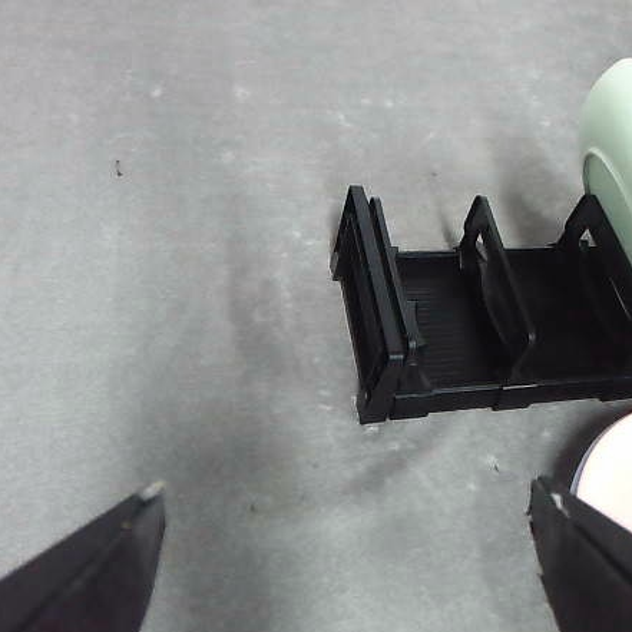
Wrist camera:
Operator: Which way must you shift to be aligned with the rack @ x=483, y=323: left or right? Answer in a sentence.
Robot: The rack @ x=483, y=323 lies to the gripper's right.
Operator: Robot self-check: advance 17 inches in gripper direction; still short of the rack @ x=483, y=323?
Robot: no
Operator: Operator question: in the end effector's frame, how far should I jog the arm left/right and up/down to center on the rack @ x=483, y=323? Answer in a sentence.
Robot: The gripper should go 3.5 inches right and 2.6 inches down.
